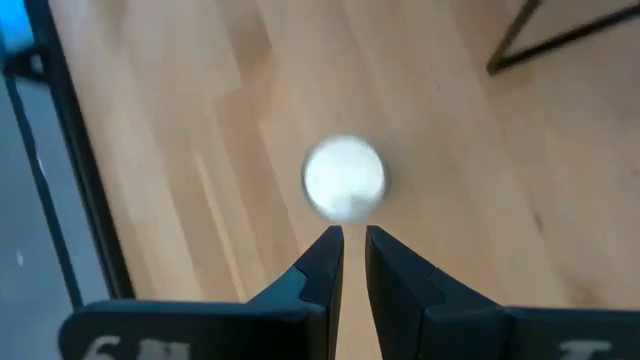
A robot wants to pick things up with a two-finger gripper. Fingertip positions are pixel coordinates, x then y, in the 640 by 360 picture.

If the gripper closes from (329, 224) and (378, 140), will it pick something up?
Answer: Yes

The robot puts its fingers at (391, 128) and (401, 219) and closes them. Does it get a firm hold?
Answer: No

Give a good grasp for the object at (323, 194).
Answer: [[346, 228], [352, 129]]

